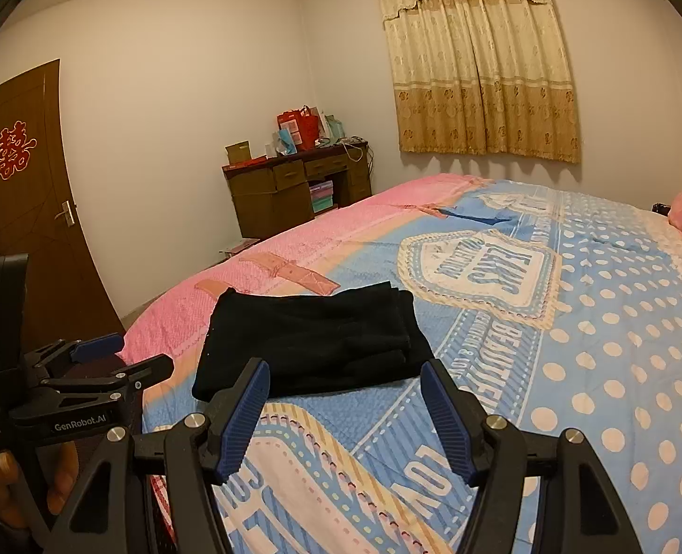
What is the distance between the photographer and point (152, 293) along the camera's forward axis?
5.960 ft

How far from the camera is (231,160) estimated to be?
2061 mm

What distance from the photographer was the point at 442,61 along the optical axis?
1684 millimetres

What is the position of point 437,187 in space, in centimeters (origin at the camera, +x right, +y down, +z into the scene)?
(39.9, -37.6, 111.6)

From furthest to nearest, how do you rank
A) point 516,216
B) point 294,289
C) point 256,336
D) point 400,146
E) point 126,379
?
point 400,146 → point 516,216 → point 294,289 → point 256,336 → point 126,379

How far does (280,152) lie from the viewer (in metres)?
2.28

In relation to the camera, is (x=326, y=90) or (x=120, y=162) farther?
(x=326, y=90)

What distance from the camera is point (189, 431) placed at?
6.8 centimetres

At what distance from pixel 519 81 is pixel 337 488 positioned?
2371 millimetres

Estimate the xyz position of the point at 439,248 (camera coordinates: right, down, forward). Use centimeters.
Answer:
(20.6, -6.1, 58.1)

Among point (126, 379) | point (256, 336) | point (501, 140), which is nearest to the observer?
point (126, 379)

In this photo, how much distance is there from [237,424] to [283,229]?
6.539 feet

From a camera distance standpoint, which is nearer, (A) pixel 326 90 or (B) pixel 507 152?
(B) pixel 507 152

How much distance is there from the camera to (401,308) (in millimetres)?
361

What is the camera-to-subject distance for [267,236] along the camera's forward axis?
206.7cm

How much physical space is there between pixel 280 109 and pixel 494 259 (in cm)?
251.3

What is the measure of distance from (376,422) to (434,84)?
2389 millimetres

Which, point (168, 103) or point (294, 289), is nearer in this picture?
point (294, 289)

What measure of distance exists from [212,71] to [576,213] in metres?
2.56

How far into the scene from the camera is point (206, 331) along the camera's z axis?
430 mm

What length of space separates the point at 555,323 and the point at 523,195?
2.627 feet

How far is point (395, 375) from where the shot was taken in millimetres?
302

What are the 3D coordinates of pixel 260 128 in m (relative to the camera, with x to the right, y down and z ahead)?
(-0.702, -1.300, 2.223)
